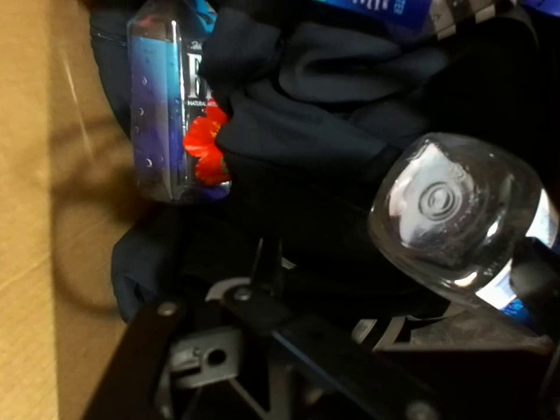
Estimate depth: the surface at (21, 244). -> Around 25.9 cm
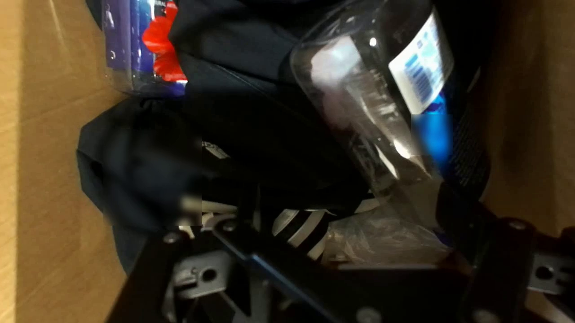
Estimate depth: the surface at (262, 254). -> Around 9.3 cm
